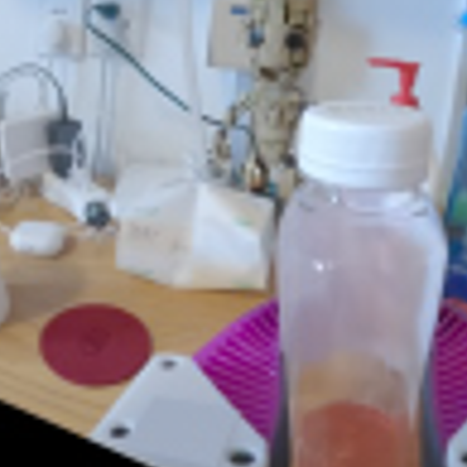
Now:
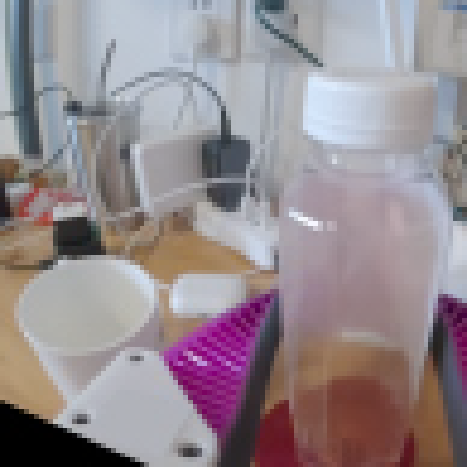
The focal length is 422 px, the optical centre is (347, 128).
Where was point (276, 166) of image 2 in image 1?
[111, 148]
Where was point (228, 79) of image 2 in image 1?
[76, 73]
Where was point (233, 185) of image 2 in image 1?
[64, 155]
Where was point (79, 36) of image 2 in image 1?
out of view
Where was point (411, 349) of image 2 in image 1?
moved
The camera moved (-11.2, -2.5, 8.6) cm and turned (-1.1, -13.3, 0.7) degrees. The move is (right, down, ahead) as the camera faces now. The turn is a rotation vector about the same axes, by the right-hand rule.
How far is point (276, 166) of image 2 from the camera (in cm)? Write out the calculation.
Match in image 1: (111, 148)
Lens distortion: too large to triangulate
Estimated depth ~ 47.3 cm
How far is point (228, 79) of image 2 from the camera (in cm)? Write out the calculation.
Match in image 1: (76, 73)
Lens distortion: too large to triangulate
Estimated depth ~ 45.3 cm
